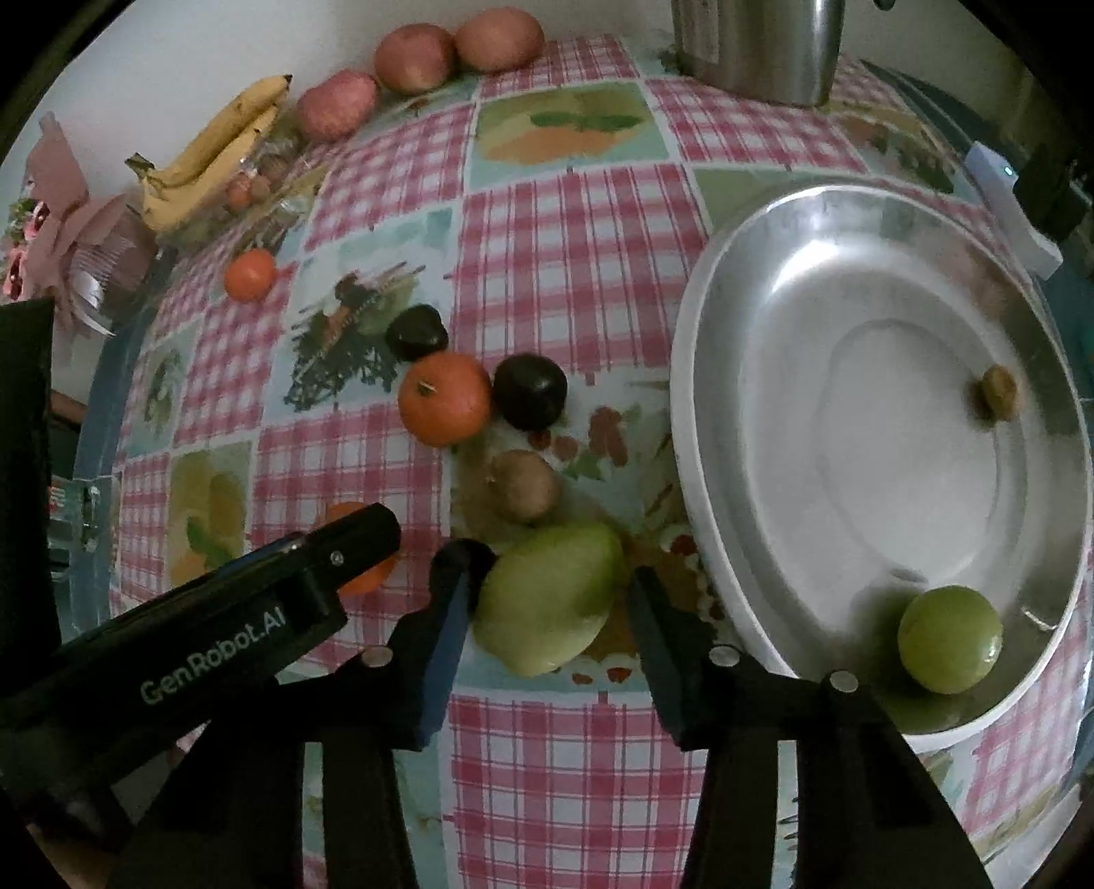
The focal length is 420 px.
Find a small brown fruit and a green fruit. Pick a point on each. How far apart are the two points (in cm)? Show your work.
Small brown fruit: at (526, 489), depth ~ 13.2 cm
Green fruit: at (545, 600), depth ~ 11.2 cm
Offset across the image ~ 3.0 cm
Depth offset = 13.2 - 11.2 = 2.0 cm
Distance = sqrt(offset across the image**2 + depth offset**2) = sqrt(3.0**2 + 2.0**2) = 3.6 cm
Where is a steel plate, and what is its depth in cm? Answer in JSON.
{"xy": [848, 479], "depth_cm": 12.6}
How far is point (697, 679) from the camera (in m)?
0.068
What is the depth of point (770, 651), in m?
0.095
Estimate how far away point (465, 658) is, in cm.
14.6
